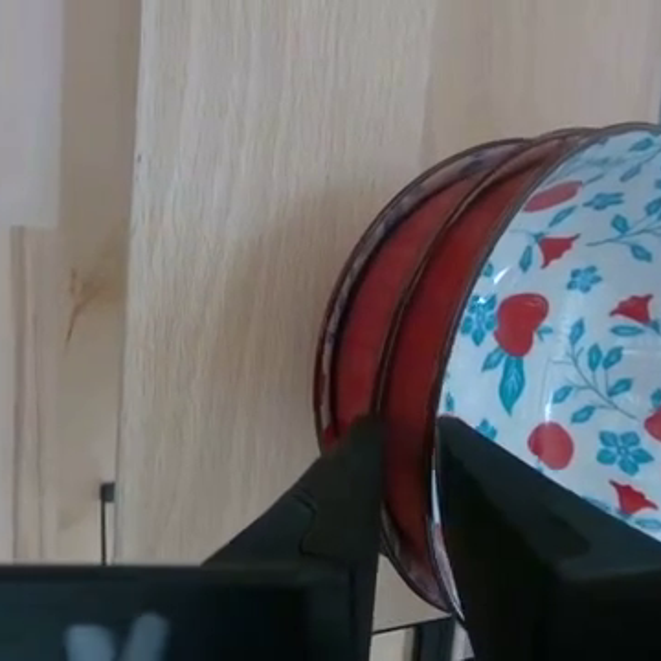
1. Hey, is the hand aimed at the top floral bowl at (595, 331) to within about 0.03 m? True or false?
False.
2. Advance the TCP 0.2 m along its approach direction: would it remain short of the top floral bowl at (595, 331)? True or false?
False.
